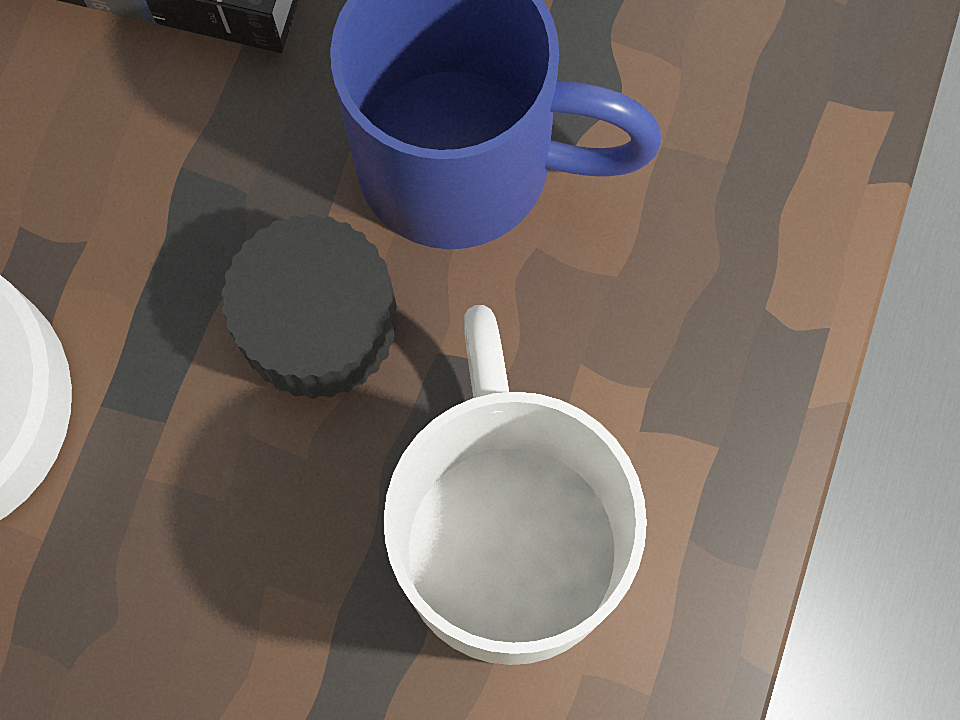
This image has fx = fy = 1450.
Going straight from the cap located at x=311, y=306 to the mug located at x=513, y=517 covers 0.10 meters.
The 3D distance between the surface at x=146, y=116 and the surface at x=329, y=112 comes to 0.07 meters.
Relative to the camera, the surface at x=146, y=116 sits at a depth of 0.54 meters.
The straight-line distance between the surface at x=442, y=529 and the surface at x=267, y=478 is 0.06 meters.
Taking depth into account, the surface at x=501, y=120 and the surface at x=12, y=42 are 0.19 meters apart.
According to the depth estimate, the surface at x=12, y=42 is 0.54 meters from the camera.
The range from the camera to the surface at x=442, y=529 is 0.49 meters.
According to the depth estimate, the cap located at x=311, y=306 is 0.49 meters from the camera.
